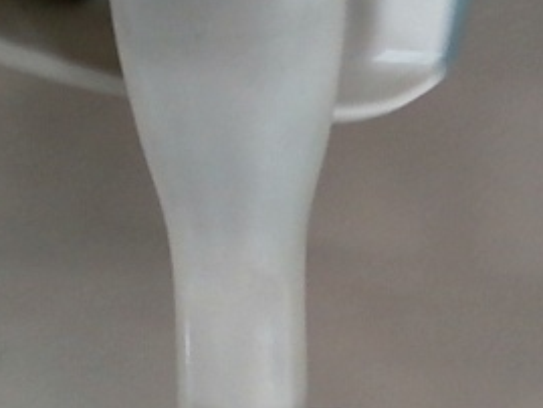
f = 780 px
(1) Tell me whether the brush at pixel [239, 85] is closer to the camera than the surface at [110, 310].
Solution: yes
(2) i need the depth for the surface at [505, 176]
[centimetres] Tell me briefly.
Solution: Measured from the camera, the surface at [505, 176] is 21.0 centimetres away.
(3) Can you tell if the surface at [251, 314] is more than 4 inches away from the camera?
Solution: yes
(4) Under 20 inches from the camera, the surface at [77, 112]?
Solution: yes
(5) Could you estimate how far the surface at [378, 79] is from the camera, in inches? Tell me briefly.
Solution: Relative to the camera, the surface at [378, 79] sits at a depth of 7.6 inches.
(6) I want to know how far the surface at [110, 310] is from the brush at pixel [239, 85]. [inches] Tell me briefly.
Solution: The Euclidean distance from the surface at [110, 310] to the brush at pixel [239, 85] measures 5.5 inches.
